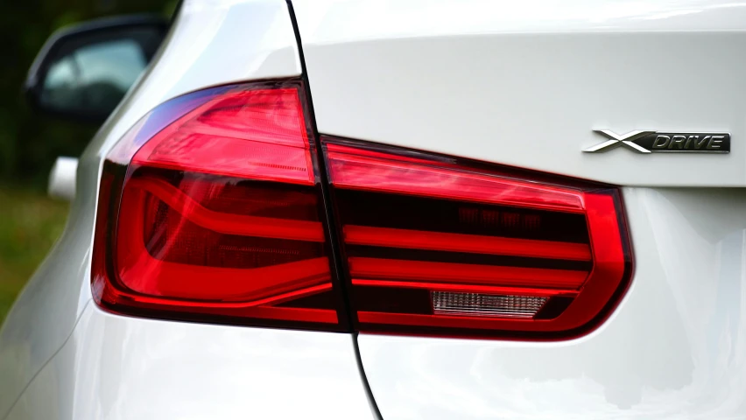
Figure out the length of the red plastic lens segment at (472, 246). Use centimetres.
around 25.1 cm

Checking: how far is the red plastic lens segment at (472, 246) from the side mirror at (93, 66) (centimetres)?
~115.6 cm

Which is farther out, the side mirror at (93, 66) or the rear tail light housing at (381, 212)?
The more distant is the side mirror.

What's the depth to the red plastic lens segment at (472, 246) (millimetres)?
1089 mm or so.

